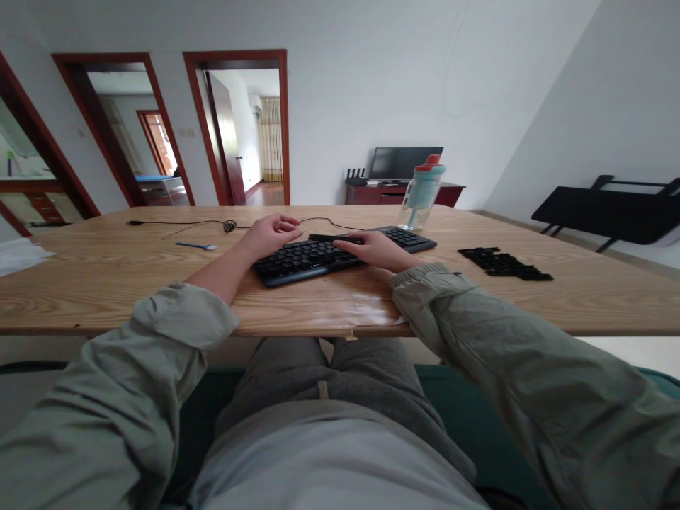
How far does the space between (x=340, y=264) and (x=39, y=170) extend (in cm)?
355.9

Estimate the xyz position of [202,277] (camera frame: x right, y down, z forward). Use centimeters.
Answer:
(-18.5, 4.0, 26.4)

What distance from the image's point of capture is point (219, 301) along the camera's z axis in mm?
228

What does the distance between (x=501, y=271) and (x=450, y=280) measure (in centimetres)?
23.2

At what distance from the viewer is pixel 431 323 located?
29.8 cm

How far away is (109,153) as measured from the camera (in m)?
1.864

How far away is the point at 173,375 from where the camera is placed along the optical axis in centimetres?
17.9

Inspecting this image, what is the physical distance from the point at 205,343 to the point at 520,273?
21.18 inches

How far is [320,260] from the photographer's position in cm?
42.9

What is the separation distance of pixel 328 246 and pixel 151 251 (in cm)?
40.1

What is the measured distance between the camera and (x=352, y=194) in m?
2.432

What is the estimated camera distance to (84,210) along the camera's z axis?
1813 mm

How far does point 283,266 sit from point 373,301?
0.170 metres

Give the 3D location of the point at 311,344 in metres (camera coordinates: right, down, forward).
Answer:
(-0.084, 0.333, 0.617)

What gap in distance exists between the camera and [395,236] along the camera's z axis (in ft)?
1.863

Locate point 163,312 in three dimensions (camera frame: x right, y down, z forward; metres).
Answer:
(-0.174, 0.076, 0.186)

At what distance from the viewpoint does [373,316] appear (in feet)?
1.058
